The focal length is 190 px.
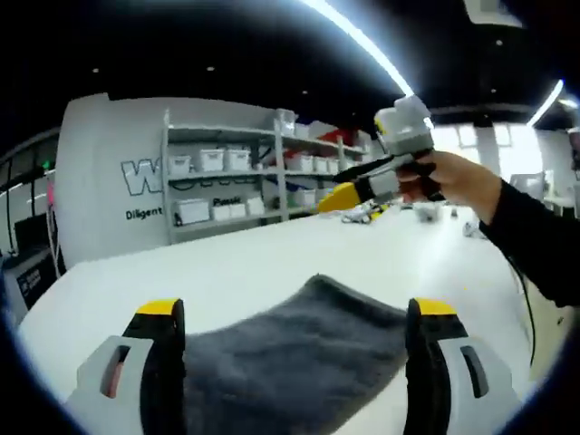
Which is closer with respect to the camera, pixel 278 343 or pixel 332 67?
pixel 278 343

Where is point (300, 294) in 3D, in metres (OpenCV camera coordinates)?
(0.011, 0.119, 0.278)

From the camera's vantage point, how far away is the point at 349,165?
3.836 metres

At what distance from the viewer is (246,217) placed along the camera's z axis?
8.227 ft

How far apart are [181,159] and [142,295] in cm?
206.5

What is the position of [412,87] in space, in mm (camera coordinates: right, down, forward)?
(2421, -2621, 2657)

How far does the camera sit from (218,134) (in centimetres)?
227.0

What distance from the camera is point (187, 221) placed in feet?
6.999

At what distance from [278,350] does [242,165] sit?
235.1 cm

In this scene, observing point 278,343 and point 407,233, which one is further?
point 407,233

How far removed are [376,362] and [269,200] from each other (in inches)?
127.12

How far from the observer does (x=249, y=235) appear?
38.24 inches

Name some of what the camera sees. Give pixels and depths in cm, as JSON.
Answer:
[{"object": "thick grey plush towel", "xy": [299, 353], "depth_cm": 16.0}, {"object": "smooth white counter", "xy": [263, 263], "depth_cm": 54.3}]

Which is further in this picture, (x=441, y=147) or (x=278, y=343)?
(x=441, y=147)

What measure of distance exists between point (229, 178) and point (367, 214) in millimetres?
2370

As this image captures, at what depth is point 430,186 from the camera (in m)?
0.247

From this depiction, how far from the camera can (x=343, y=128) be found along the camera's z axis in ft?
15.407

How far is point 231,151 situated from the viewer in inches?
85.23
